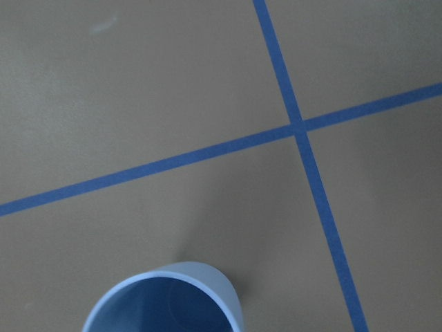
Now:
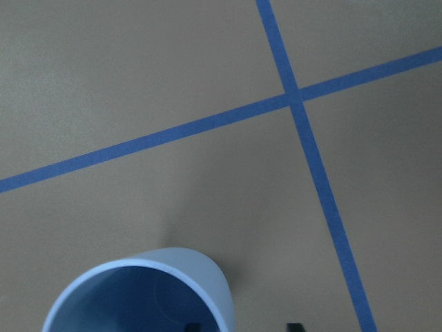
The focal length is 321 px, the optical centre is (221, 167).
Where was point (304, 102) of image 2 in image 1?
[307, 132]
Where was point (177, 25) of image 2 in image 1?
[195, 61]
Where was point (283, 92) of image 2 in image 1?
[289, 123]
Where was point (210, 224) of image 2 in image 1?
[221, 241]
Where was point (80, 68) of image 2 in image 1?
[106, 96]
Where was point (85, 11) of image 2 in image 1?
[113, 46]
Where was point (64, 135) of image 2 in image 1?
[90, 157]
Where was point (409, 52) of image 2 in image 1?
[402, 89]
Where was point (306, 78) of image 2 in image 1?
[309, 111]
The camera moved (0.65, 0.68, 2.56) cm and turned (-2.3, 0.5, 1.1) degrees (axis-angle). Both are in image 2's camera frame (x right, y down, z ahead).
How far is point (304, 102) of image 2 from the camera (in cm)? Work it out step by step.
Same point in image 1: (307, 132)
Lens distortion: small
Without the rotation = (307, 132) rotated by (2.3, -0.5, -1.1) degrees = (304, 117)
Disparity in y = 117 − 102 = 15 px
Pixels from centre = 117 − 167 = -50 px
Depth = (focal length × move down − pixels from centre × move ahead) / disparity = (321 × 0.68 − (-50) × 2.56) / 15 = (218.28 − (-128)) / 15 = 346.28 / 15 = 23.1 cm
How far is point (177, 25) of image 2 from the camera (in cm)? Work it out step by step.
Same point in image 1: (195, 61)
Lens distortion: small
Without the rotation = (195, 61) rotated by (2.3, -0.5, -1.1) degrees = (190, 47)
Disparity in y = 47 − 25 = 22 px
Pixels from centre = 47 − 167 = -120 px
Depth = (focal length × move down − pixels from centre × move ahead) / disparity = (321 × 0.68 − (-120) × 2.56) / 22 = (218.28 − (-307.2)) / 22 = 525.48 / 22 = 23.9 cm
